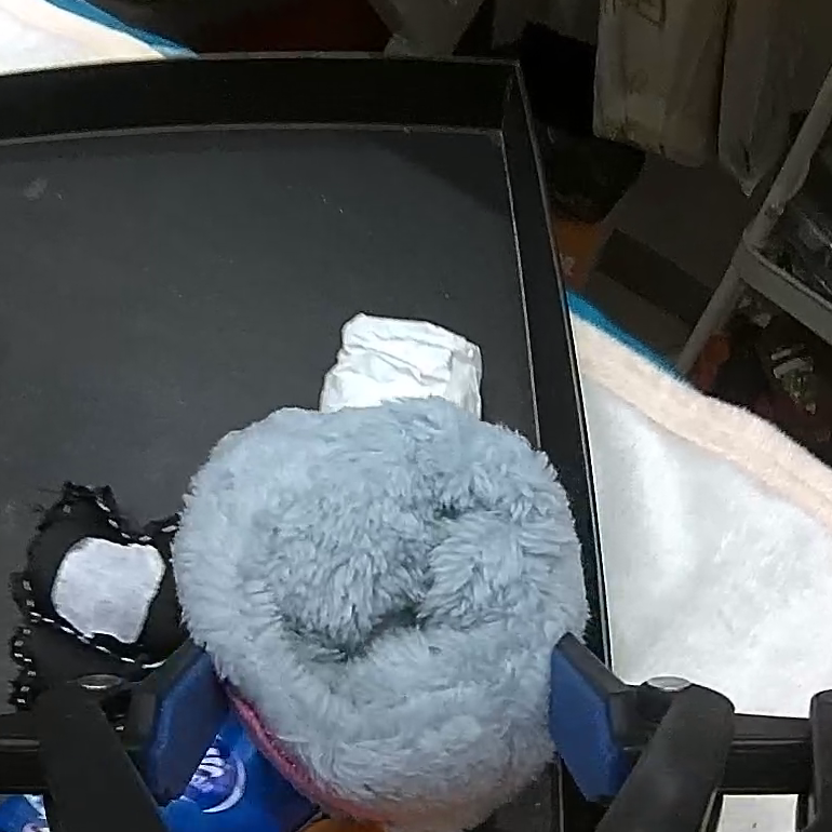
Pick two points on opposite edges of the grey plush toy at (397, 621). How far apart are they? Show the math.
True size ≈ 6.4 cm
Edge pixels: (193, 638), (587, 606)
Size in pixels = √((587 - 193)² + (638 - 606)²) = 395 px
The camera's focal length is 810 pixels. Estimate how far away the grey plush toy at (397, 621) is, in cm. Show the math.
Depth = focal length × true size / size in pixels = 810 × 6.4 / 395 = 13.1 cm
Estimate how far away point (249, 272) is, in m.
0.26
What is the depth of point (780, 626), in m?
0.20
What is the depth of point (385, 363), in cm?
21.4
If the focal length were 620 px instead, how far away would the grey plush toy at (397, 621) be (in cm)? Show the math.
Depth = focal length × true size / size in pixels = 620 × 6.4 / 395 = 10.0 cm
